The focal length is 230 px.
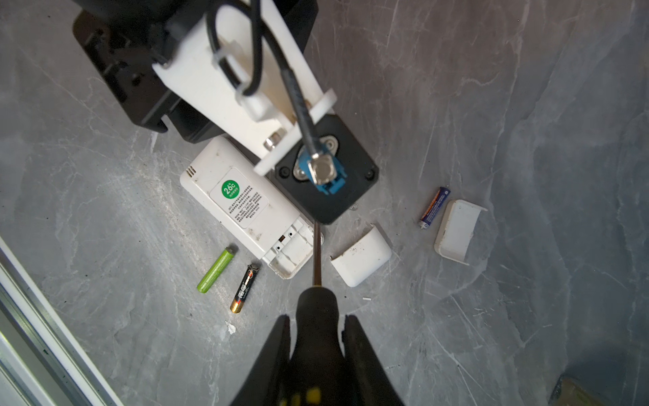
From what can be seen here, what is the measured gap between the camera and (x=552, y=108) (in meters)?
0.235

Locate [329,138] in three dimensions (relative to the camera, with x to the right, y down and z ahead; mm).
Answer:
(5, -20, 81)

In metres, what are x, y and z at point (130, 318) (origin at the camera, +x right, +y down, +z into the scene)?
(-0.173, 0.106, 0.211)

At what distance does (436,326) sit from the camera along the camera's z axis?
0.240 metres

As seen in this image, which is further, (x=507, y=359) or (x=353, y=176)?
(x=507, y=359)

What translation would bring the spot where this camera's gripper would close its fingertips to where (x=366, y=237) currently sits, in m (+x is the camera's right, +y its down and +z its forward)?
(0.047, -0.015, 0.119)

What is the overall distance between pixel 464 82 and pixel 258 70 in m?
0.238

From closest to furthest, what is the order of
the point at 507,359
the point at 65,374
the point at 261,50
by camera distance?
the point at 261,50
the point at 65,374
the point at 507,359

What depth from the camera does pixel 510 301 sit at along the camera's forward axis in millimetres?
246

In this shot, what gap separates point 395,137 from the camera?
22.2 cm

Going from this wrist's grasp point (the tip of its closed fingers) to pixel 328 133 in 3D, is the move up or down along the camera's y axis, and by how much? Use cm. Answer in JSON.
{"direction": "up", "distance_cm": 7.2}

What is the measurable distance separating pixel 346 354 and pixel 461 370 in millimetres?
258

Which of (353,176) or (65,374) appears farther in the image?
(65,374)

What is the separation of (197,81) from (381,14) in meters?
0.201

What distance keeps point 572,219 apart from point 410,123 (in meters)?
0.208

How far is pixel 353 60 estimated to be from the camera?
8.39 inches

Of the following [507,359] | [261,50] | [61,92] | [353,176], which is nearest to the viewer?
[261,50]

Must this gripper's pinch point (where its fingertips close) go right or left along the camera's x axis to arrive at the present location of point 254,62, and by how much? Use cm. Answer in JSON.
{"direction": "left", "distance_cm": 1.7}

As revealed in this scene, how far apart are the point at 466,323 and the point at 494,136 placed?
185 mm

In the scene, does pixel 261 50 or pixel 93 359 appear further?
pixel 93 359

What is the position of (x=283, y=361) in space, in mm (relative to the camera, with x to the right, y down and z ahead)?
(-11, 49, 73)

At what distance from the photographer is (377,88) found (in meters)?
0.217

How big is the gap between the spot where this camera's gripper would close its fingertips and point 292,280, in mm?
134

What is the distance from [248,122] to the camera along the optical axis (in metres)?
0.088

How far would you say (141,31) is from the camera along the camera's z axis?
0.086 meters

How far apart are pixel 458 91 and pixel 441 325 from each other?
226 mm

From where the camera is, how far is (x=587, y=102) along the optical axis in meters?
0.238
